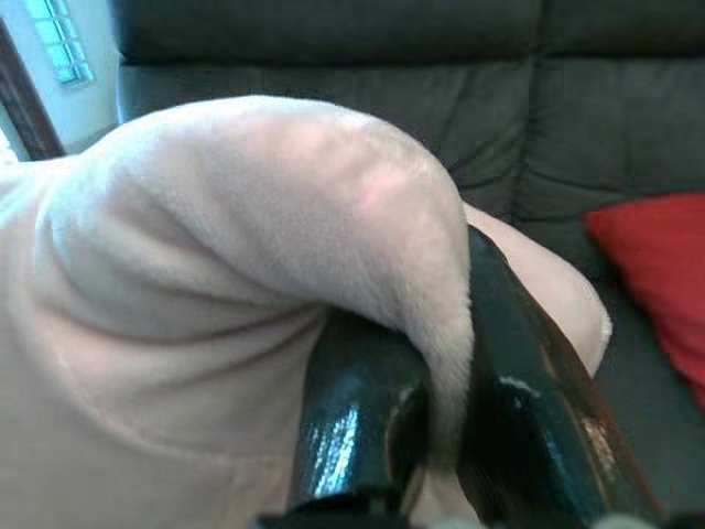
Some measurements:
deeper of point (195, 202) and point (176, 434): point (176, 434)
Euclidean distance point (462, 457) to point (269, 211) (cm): 4.5
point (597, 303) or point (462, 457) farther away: point (597, 303)
